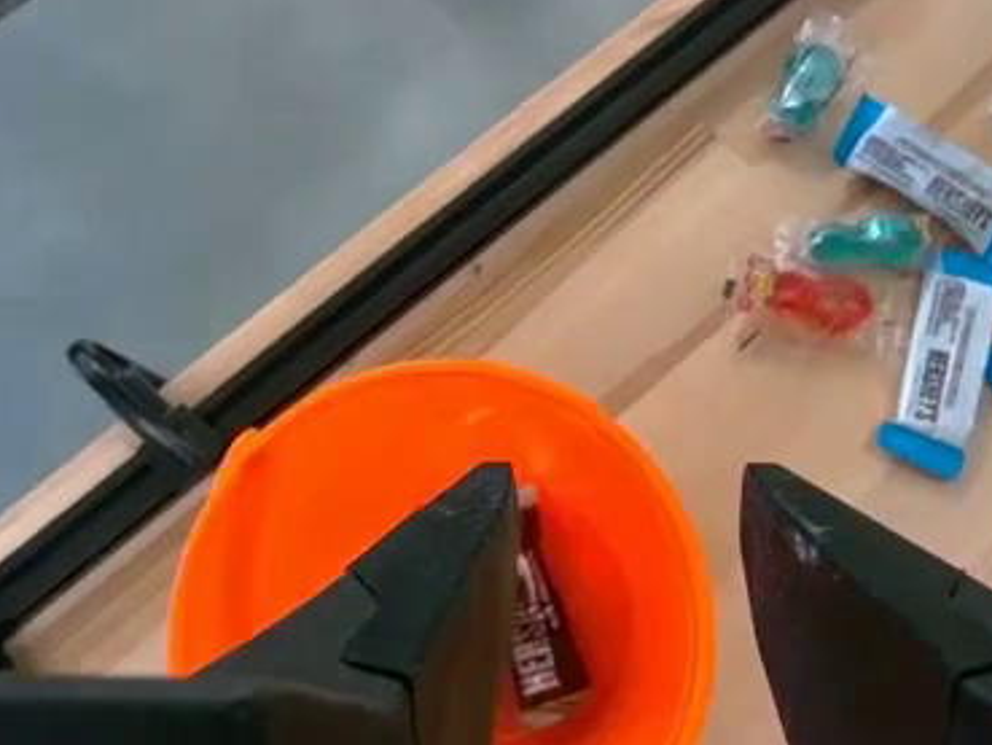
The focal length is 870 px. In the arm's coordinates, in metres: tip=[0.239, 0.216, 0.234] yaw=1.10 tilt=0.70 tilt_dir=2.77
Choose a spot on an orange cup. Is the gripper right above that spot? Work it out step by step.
Orange cup: at (288, 498)
Where the gripper would land: (644, 600)
Gap right in the picture ≈ -0.107 m
Gap up in the picture ≈ 0.032 m
Picture right, in the arm's axes = (cos(yaw), sin(yaw)) = (cos(1.10), sin(1.10)) = (0.454, 0.891)
Picture up, in the arm's axes = (-sin(yaw), cos(yaw)) = (-0.891, 0.454)
Move = gap right × picture right + gap up × picture up = -0.107 × (0.454, 0.891) + 0.032 × (-0.891, 0.454) = (-0.077, -0.081) m
New position = tip + move = (0.239, 0.216) + (-0.077, -0.081) = (0.162, 0.135) m
Length of the move = √((-0.077)² + (-0.081)²) = 0.112 m
Lined up (within 0.02 m)? 0.112 ≥ 0.02, so no
